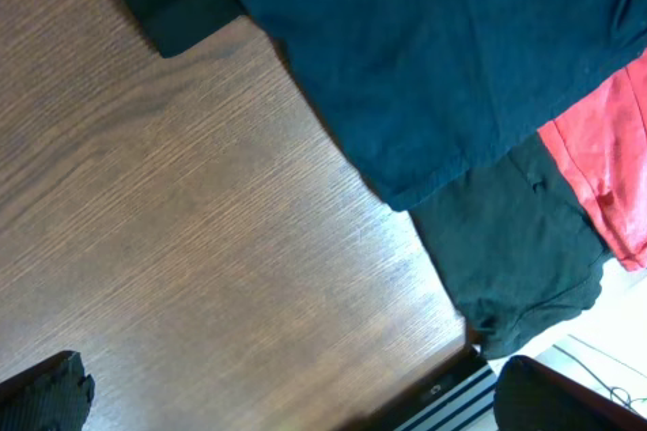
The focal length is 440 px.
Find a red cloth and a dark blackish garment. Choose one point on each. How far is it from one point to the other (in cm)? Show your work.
Red cloth: at (638, 142), depth ≈ 31.5 cm
Dark blackish garment: at (517, 249), depth ≈ 34.0 cm
Gap in the image plane ≈ 11.0 cm
Depth gap = 34.0 - 31.5 = 2.5 cm
Straight-line distance = sqrt(gap in the image plane^2 + depth gap^2) = sqrt(11.0^2 + 2.5^2) = 11.3 cm
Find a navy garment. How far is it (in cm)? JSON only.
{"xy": [445, 59], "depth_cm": 25.9}
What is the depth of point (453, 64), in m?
0.261
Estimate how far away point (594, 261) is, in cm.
35.4
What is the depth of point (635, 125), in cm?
31.2
